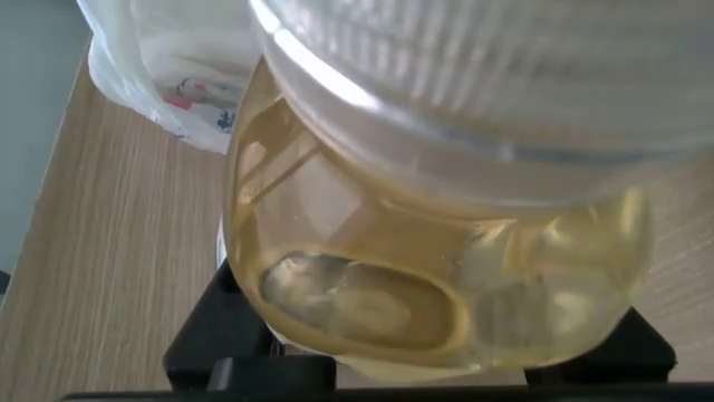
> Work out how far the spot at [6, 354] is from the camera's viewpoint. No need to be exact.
Approx. 22 centimetres
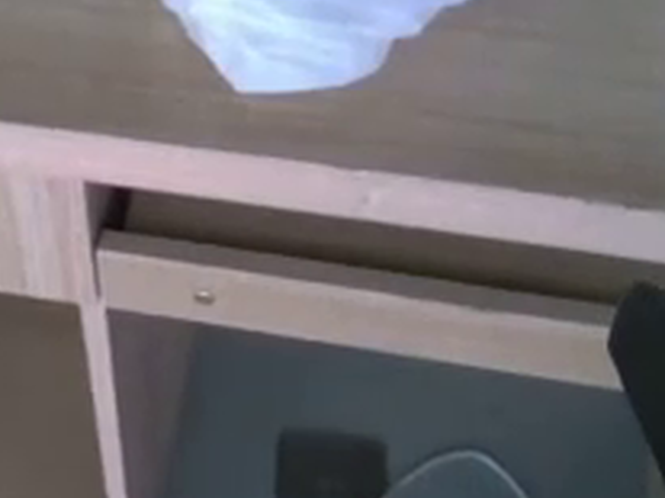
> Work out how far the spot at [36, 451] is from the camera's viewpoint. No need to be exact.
Approx. 98 centimetres
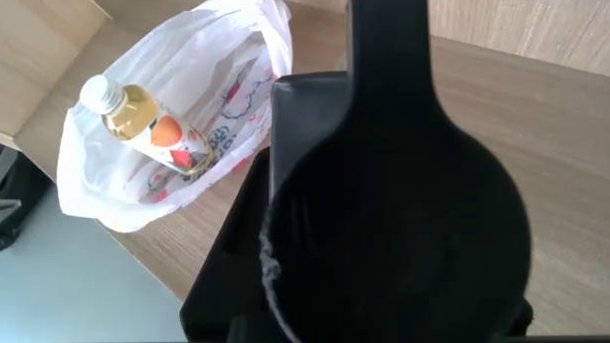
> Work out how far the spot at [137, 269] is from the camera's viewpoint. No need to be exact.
Approx. 133 centimetres
